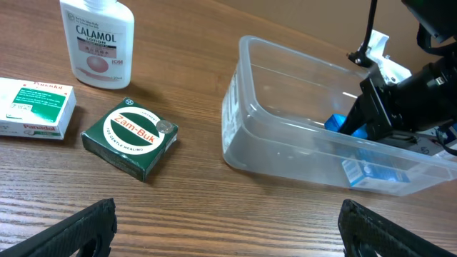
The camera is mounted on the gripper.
tool-frame planar fingertip move to the box located at (x=37, y=103): 16.7 cm left and 0.4 cm up
TCP to the box located at (x=37, y=103) along tool axis: 11.8 cm
Up or down in image to aim the gripper at the bottle located at (x=98, y=20): up
fingers to the container located at (x=290, y=88) forward along the tool axis: 25.1 cm
gripper lateral delta to the container located at (x=290, y=88): 8.8 cm right
forward gap from fingertips along the gripper's axis to the bottle located at (x=98, y=20): 15.8 cm
the bottle located at (x=98, y=20) side relative to gripper (left/right): left
